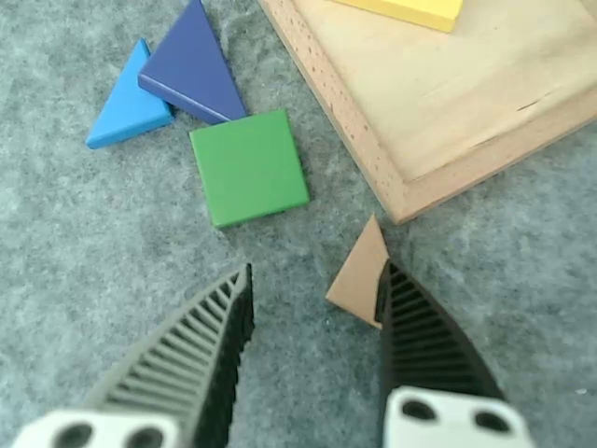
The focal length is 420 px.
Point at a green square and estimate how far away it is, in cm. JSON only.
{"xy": [249, 167], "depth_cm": 13.1}
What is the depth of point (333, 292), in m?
0.131
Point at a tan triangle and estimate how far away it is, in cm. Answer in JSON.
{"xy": [359, 274], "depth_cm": 13.1}
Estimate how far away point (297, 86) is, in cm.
15.6
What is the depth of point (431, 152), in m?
0.144
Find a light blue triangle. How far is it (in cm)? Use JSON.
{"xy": [126, 104], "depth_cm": 14.8}
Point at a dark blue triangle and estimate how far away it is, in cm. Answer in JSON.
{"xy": [191, 70], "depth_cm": 14.5}
